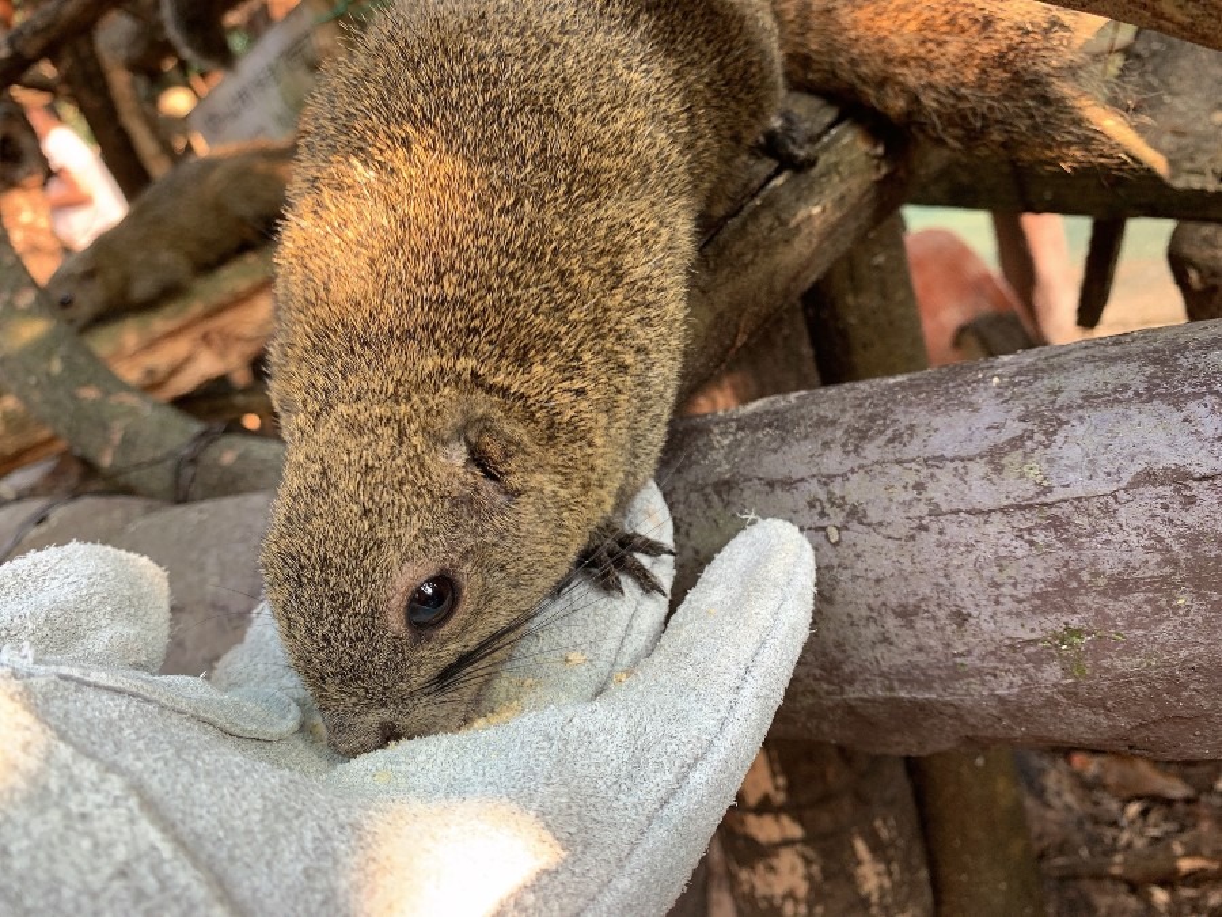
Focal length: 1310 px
depth of the wooden branch at (786, 243):
521 mm
